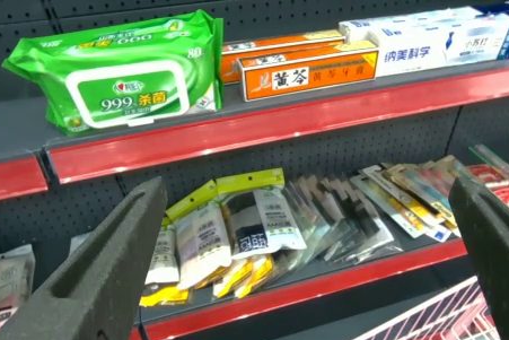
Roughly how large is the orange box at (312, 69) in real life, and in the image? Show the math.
True size ~ 17.7 cm
Edges: (243, 80), (376, 60)
Apparent size = sqrt((376 - 243)**2 + (80 - 60)**2) = 134 px
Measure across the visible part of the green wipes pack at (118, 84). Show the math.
True size ~ 10.2 cm
Edges: (110, 27), (125, 125)
Apparent size = sqrt((125 - 110)**2 + (125 - 27)**2) = 99 px
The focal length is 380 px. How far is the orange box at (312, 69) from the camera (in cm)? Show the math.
Distance = focal length * true size / apparent size = 380 * 17.7 / 134 = 50.2 cm
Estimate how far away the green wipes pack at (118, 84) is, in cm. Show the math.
Distance = focal length * true size / apparent size = 380 * 10.2 / 99 = 39.2 cm
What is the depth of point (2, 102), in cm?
50.4
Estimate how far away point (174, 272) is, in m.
0.731
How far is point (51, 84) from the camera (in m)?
0.371
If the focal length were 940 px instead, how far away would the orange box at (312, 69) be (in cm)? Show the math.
Distance = focal length * true size / apparent size = 940 * 17.7 / 134 = 124.2 cm
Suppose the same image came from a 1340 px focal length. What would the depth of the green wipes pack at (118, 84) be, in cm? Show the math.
Distance = focal length * true size / apparent size = 1340 * 10.2 / 99 = 138.1 cm
